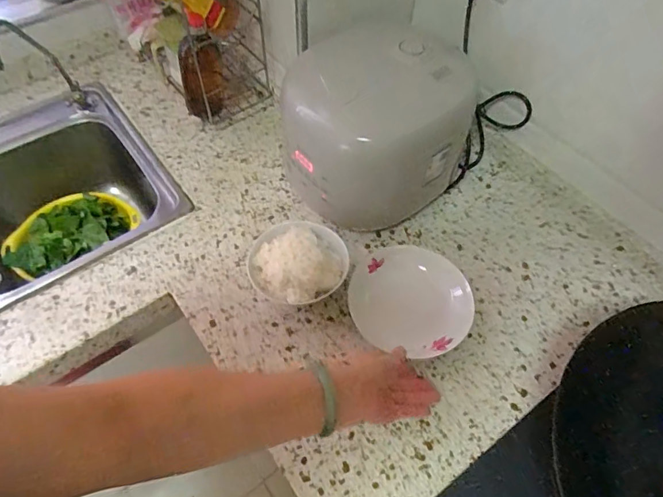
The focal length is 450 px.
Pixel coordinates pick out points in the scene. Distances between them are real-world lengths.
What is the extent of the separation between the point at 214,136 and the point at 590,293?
0.67 m

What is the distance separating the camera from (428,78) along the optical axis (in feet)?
2.01

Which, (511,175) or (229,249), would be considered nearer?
(229,249)

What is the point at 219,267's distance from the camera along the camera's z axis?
681mm

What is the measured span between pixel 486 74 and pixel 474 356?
0.45 m

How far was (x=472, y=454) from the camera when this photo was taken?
0.55 m

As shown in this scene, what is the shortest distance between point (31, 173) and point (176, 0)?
1.522 ft

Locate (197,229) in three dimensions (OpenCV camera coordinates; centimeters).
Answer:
(-21.1, -2.9, 71.5)

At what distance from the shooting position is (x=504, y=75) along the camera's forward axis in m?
0.71

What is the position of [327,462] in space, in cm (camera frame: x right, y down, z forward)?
(-0.5, 25.3, 53.7)

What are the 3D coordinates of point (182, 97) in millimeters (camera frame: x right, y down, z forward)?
(-290, -294, 885)

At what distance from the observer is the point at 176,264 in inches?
26.87

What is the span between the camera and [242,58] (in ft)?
2.96

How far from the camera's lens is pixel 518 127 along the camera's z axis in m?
0.75

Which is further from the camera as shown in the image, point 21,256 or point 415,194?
point 21,256

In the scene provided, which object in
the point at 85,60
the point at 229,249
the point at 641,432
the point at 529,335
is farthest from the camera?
the point at 85,60

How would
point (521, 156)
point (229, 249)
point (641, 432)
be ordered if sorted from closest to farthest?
point (641, 432) → point (229, 249) → point (521, 156)

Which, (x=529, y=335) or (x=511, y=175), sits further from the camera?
(x=511, y=175)

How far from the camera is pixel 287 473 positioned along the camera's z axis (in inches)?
20.96

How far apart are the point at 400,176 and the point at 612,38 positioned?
1.103ft

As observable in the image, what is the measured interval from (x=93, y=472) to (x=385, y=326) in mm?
403

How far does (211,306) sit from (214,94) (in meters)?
0.39

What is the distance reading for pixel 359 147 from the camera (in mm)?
606
